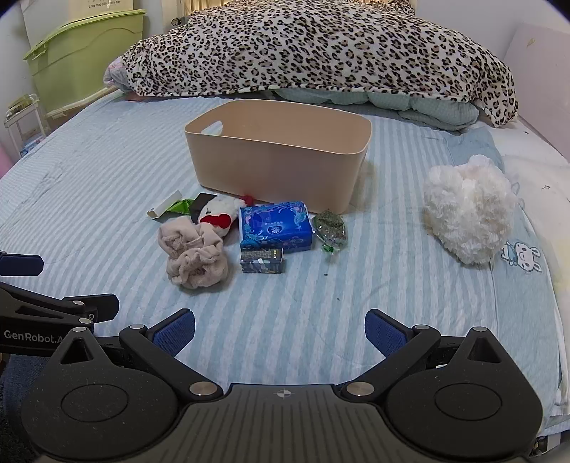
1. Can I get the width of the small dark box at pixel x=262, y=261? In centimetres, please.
About 3.1 centimetres, judging by the image.
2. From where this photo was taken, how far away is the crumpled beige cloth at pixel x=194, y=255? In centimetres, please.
That's 28.9 centimetres.
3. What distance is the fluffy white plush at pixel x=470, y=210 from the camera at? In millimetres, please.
It's 311 millimetres away.
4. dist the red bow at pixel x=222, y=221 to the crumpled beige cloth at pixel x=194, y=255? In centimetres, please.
Around 7.5 centimetres, point to point.
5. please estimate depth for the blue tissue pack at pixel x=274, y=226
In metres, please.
Approximately 0.345 metres.
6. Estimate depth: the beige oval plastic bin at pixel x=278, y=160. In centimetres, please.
The beige oval plastic bin at pixel x=278, y=160 sits about 35.7 centimetres away.
